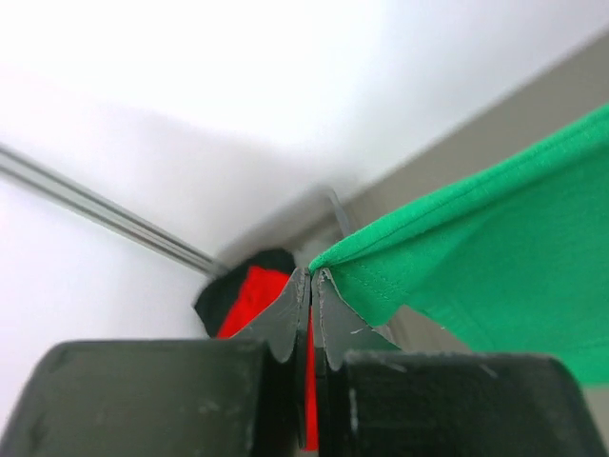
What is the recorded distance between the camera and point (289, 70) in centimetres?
52.0

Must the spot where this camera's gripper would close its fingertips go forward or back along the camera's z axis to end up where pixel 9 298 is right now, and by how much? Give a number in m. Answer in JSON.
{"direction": "forward", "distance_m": 0.276}

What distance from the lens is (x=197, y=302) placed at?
67.1 cm

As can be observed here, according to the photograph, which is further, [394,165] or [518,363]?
[394,165]

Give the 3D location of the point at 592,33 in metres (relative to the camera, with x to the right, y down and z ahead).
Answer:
(0.452, -0.312, 0.588)

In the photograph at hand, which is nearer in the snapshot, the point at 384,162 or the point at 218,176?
the point at 218,176

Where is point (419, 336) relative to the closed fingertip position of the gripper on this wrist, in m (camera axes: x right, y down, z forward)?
(0.158, 0.136, 0.385)

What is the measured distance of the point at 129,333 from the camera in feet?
1.768

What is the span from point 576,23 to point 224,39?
1.757ft

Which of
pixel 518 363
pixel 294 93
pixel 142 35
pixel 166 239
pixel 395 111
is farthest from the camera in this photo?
pixel 166 239

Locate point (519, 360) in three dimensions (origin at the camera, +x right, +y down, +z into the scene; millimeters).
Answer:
(19, 12, 33)

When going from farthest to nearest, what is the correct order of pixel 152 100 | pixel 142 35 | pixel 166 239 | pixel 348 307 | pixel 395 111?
pixel 166 239 → pixel 395 111 → pixel 152 100 → pixel 142 35 → pixel 348 307

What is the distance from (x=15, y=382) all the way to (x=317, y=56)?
0.529 metres

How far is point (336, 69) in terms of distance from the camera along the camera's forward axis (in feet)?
1.754

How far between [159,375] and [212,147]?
58.2cm

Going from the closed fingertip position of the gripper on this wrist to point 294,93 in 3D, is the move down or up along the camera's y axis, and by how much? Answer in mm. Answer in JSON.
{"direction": "up", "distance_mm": 219}

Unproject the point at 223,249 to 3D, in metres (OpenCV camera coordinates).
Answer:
(-0.175, 0.042, 0.757)

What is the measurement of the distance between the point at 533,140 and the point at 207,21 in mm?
503

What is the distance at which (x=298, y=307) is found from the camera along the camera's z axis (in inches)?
3.97

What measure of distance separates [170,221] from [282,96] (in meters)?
0.304

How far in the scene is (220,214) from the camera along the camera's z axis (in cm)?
68.9

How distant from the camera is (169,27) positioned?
44.5 cm

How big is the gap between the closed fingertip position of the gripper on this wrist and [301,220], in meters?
0.566

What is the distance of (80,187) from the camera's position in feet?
1.861

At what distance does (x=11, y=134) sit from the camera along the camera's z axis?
0.489 m

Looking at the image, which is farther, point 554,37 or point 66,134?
point 554,37

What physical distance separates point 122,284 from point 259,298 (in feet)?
0.700
